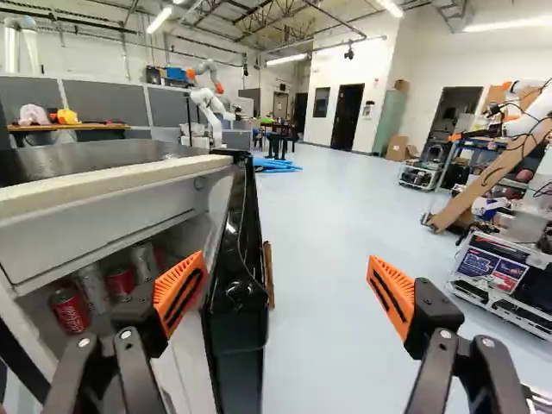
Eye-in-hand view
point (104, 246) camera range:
37 centimetres
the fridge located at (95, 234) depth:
35 centimetres
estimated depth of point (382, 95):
584 centimetres
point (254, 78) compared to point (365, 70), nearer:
point (365, 70)
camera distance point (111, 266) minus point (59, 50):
-426 centimetres
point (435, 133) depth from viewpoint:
603 centimetres
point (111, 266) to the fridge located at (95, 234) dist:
26 centimetres
